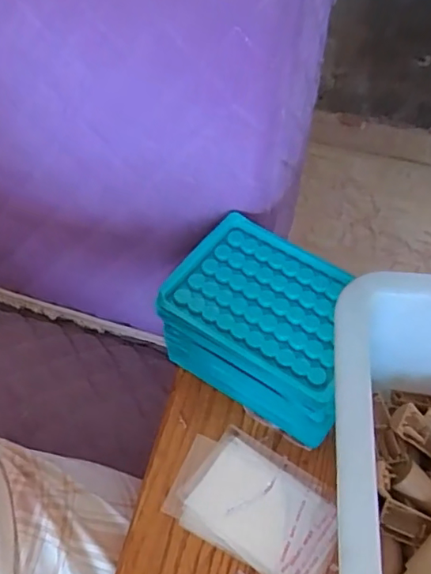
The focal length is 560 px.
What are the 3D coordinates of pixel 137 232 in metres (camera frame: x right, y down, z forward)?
(-0.060, -0.040, 0.448)

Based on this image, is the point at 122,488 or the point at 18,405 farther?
the point at 18,405

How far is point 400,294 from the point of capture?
316mm

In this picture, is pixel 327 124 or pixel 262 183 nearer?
pixel 262 183

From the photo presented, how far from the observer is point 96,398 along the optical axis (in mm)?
513

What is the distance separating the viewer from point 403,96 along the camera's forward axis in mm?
1325

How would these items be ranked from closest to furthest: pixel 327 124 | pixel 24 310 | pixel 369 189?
1. pixel 24 310
2. pixel 369 189
3. pixel 327 124

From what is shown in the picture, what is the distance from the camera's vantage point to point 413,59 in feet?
4.672

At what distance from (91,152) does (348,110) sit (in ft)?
3.512

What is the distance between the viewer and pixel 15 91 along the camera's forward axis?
0.406 m

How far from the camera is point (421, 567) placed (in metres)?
0.288

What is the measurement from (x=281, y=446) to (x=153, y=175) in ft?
0.704

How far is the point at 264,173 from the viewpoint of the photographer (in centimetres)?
40.1

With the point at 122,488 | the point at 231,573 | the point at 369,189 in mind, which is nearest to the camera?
the point at 231,573

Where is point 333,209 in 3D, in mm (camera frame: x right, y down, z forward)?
(251, -159, 1218)

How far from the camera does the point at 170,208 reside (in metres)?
0.428

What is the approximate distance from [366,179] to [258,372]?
96.6 centimetres

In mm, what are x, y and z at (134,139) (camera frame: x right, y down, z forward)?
(-55, -98, 401)

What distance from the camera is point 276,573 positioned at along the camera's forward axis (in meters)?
0.335

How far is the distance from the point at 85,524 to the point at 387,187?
104.2 centimetres

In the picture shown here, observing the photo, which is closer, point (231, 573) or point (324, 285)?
point (231, 573)

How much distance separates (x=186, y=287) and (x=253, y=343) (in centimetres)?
6.2

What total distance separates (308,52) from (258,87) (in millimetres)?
64
